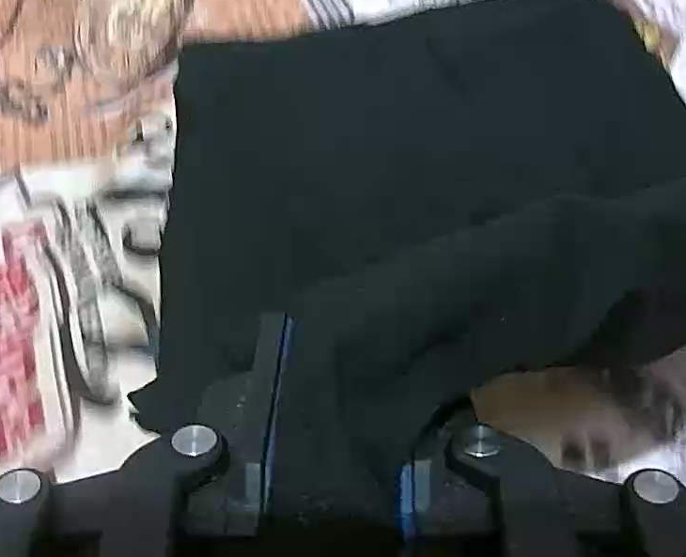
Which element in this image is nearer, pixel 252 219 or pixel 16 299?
pixel 252 219

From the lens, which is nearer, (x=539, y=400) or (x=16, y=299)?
(x=539, y=400)

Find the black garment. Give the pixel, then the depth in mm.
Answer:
(429, 163), 292 mm

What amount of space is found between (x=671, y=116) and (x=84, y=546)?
1.144 ft

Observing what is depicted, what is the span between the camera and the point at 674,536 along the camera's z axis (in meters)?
0.060

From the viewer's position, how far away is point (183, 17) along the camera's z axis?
1.449 ft

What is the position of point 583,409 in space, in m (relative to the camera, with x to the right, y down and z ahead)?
(0.096, 0.055, 0.216)

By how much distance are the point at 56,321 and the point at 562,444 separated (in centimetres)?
25.8

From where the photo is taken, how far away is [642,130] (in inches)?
11.48

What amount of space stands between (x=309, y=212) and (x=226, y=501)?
0.216 m

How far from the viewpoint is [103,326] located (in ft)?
0.933

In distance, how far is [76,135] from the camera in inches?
16.84

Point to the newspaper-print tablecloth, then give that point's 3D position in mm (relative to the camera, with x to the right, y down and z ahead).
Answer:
[35, 295], at (-189, 16, 321)

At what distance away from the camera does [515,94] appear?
1.033 feet

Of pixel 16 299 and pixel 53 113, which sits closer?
pixel 16 299

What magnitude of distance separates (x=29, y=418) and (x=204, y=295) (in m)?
0.108

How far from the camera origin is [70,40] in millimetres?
465

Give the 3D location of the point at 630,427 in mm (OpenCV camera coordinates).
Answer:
(115, 64, 209)

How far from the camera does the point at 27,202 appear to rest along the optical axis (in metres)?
0.391
